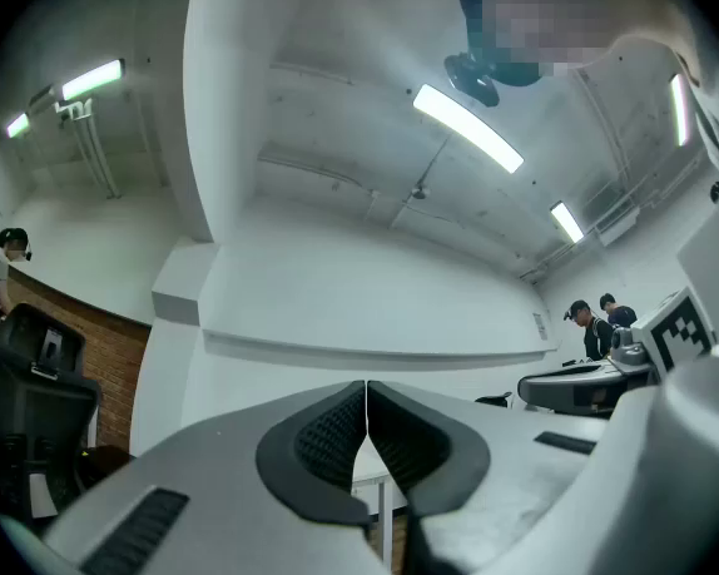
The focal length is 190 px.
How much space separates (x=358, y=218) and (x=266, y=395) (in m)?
2.136

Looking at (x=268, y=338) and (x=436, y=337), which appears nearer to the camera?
(x=268, y=338)

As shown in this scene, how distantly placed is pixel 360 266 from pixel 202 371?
1673 mm

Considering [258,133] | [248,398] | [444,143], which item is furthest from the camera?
[444,143]

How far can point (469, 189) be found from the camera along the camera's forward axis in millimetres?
2146

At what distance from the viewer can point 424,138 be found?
166.4 cm

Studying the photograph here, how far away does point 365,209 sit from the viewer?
2.242m

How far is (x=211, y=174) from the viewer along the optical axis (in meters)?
1.018

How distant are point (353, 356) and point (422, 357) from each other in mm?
740

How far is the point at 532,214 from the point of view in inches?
90.14

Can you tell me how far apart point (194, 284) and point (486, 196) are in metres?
3.371

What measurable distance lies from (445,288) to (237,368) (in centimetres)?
231.6

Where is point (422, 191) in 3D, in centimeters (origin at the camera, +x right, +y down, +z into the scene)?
(63.7, -98.7, 175.1)

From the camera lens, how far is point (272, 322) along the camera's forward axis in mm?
1369

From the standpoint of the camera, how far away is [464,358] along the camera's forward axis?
6.505 feet

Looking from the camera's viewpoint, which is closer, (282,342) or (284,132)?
(282,342)

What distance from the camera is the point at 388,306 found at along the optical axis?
1809 millimetres

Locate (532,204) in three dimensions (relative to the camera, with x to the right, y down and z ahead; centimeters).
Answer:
(265.6, -129.1, 214.6)

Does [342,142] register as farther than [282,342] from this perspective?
Yes

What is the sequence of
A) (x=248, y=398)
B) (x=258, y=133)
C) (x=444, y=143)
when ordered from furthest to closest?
(x=444, y=143) > (x=258, y=133) > (x=248, y=398)

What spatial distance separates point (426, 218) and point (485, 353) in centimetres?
186.0

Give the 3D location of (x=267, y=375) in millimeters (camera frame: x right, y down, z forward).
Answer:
(-710, 671, 1304)

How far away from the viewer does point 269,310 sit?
1411 millimetres
